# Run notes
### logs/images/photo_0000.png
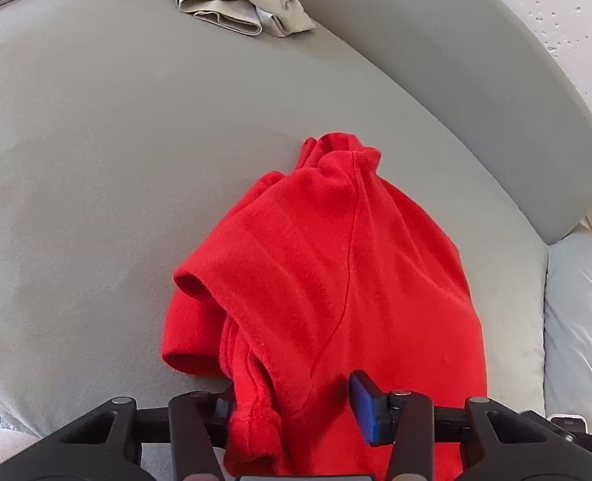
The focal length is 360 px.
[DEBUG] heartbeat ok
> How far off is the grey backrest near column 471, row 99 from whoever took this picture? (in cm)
50.6
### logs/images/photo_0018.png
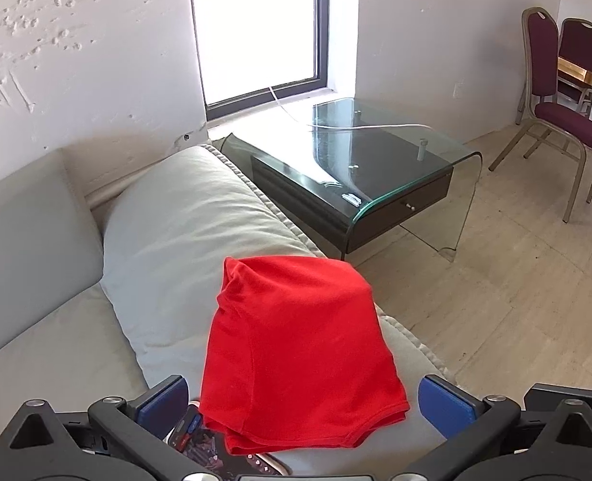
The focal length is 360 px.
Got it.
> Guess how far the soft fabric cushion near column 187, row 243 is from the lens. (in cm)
52.2
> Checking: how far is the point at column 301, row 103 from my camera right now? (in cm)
102.8
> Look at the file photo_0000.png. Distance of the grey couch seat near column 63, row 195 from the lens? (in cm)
15.2
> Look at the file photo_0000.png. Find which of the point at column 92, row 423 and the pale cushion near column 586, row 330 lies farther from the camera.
pale cushion near column 586, row 330
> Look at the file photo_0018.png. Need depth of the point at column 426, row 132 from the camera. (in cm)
87.1
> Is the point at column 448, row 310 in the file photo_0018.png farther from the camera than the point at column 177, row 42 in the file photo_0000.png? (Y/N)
Y
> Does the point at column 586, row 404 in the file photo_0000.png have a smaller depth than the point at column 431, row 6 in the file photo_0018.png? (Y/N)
Y
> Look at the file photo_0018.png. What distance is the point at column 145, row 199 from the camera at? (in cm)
62.3
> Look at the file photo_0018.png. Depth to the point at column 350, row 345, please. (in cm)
36.2
